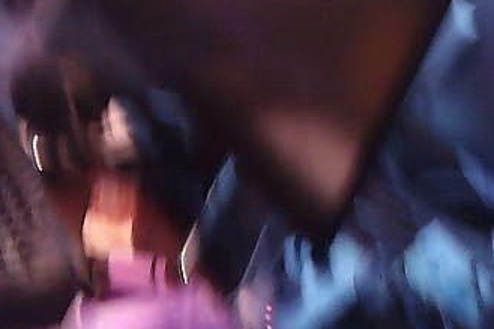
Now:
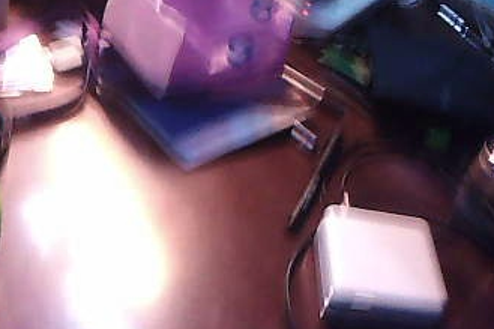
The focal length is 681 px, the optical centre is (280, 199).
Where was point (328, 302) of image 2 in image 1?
out of view
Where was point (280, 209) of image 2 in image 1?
out of view
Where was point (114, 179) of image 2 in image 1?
out of view
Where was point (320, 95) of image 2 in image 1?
out of view
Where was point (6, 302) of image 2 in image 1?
out of view
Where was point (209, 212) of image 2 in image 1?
out of view
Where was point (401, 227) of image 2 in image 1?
out of view
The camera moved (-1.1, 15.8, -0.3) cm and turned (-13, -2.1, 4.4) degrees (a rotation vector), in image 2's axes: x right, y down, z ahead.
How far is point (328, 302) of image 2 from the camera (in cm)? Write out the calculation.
In image 1: out of view, so can't triangulate
Depth by eye ≈ 43.4 cm
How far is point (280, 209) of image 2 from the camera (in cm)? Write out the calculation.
In image 1: out of view, so can't triangulate
Depth by eye ≈ 51.4 cm
